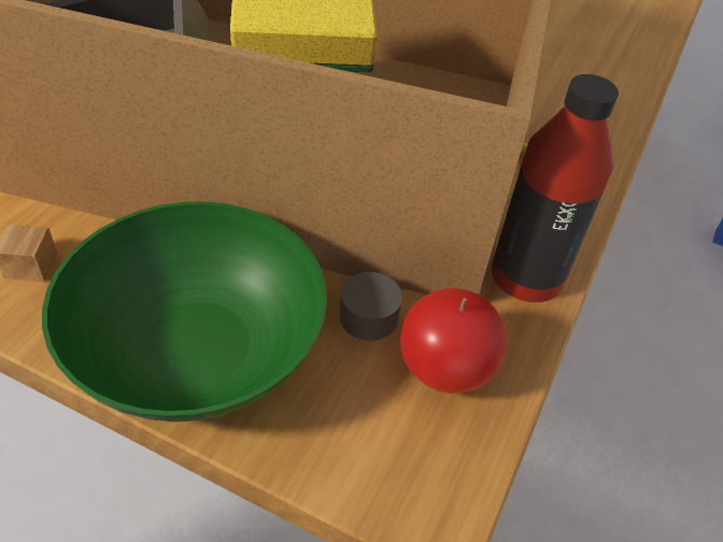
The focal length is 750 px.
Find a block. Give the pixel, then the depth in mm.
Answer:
(26, 253), 520 mm

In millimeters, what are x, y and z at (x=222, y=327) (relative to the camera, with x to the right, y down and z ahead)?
(-95, 39, 519)

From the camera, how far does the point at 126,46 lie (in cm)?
46.2

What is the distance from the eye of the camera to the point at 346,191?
1.647 feet

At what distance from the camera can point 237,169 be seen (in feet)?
1.683

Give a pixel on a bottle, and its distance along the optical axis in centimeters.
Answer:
(556,194), 47.9 centimeters

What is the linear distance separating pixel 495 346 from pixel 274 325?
15.2cm

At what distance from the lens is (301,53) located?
58.9 cm

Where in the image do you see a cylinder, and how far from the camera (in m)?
(370, 305), 0.514 m

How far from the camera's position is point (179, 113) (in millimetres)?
490

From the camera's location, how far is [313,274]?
497 mm

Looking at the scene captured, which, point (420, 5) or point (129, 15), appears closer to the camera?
point (129, 15)

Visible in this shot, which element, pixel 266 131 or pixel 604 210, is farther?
pixel 604 210

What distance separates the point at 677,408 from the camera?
1.610 m

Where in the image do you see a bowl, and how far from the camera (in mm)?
(184, 310), 526 mm

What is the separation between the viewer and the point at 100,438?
147.6cm

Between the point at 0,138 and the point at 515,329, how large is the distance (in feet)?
1.299

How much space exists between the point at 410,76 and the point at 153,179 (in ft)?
1.003

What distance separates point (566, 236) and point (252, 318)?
22.4 centimetres

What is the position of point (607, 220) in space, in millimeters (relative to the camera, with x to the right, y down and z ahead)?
(208, -42, 625)
